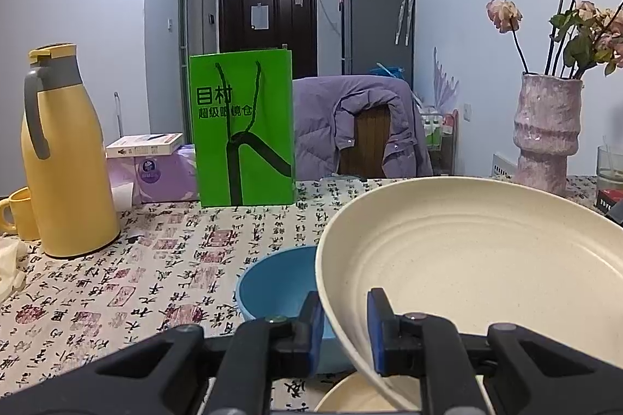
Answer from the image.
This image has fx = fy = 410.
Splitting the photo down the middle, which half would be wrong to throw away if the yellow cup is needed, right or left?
left
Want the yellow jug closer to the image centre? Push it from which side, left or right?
left
